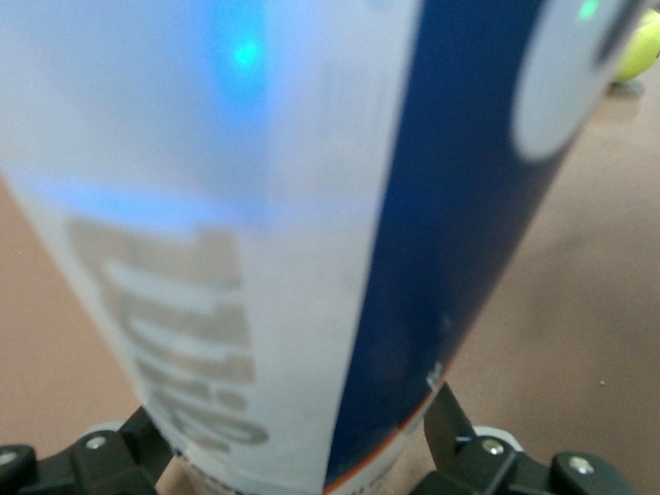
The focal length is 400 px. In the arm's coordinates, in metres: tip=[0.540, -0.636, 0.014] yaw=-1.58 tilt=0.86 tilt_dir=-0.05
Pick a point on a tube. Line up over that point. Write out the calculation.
Tube: pixel (258, 227)
Spot straight below the gripper: (308, 403)
Gap right in the picture ≈ -0.012 m
Gap up in the picture ≈ 0.005 m
Picture right, in the arm's axes = (cos(yaw), sin(yaw)) = (cos(-1.58), sin(-1.58)) = (-0.009, -1.000)
Picture up, in the arm's axes = (-sin(yaw), cos(yaw)) = (1.000, -0.009)
Move = gap right * picture right + gap up * picture up = -0.012 * (-0.009, -1.000) + 0.005 * (1.000, -0.009) = (0.005, 0.012) m
Goal = tip + move = (0.540, -0.636) + (0.005, 0.012) = (0.545, -0.624) m
Length of the move = sqrt(0.005^2 + 0.012^2) = 0.013 m
Already lined up (within 0.02 m)? 0.013 < 0.02, so yes
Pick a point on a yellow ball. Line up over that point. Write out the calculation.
Yellow ball: pixel (641, 46)
Spot straight below the gripper: (308, 403)
Gap right in the picture ≈ 0.297 m
Gap up in the picture ≈ 0.322 m
Picture right, in the arm's axes = (cos(yaw), sin(yaw)) = (cos(-1.58), sin(-1.58)) = (-0.009, -1.000)
Picture up, in the arm's axes = (-sin(yaw), cos(yaw)) = (1.000, -0.009)
Move = gap right * picture right + gap up * picture up = 0.297 * (-0.009, -1.000) + 0.322 * (1.000, -0.009) = (0.319, -0.300) m
Goal = tip + move = (0.540, -0.636) + (0.319, -0.300) = (0.859, -0.936) m
Length of the move = sqrt(0.319^2 + (-0.300)^2) = 0.438 m
Already lined up (within 0.02 m)? 0.438 >= 0.02, so no
